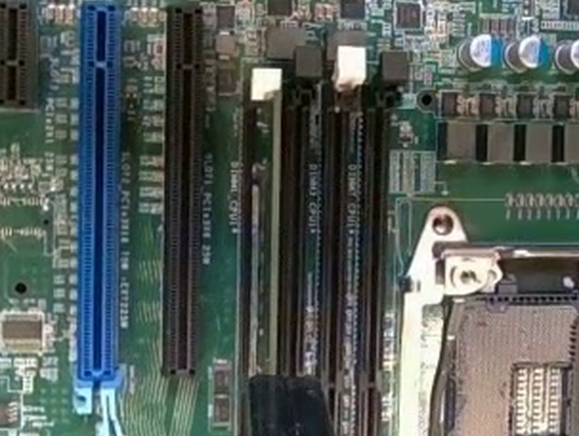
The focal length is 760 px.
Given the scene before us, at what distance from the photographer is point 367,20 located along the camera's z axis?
192 mm

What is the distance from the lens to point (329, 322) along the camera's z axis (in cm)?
19.5

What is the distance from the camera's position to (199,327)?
0.629 ft

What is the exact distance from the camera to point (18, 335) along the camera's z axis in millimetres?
184

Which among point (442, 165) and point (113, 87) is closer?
point (113, 87)

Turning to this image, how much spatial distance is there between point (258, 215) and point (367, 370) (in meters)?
0.049

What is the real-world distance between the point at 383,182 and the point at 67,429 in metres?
0.101

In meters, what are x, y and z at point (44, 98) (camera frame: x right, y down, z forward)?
(-0.060, -0.029, 0.180)

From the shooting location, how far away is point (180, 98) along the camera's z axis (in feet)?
0.594

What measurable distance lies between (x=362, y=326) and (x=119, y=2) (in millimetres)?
102

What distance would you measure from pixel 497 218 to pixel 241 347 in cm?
7.5

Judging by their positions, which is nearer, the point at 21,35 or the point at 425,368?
the point at 21,35

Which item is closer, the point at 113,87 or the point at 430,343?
the point at 113,87

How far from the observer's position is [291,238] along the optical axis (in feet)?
0.628

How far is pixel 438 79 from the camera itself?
19.6 centimetres

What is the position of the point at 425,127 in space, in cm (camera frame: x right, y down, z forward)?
(3.5, -2.4, 19.7)

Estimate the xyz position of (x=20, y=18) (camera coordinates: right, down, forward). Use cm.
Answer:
(-6.4, -4.7, 17.1)

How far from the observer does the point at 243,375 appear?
0.194 m

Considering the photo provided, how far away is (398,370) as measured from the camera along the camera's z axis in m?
0.201

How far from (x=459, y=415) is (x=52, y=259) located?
4.44 inches
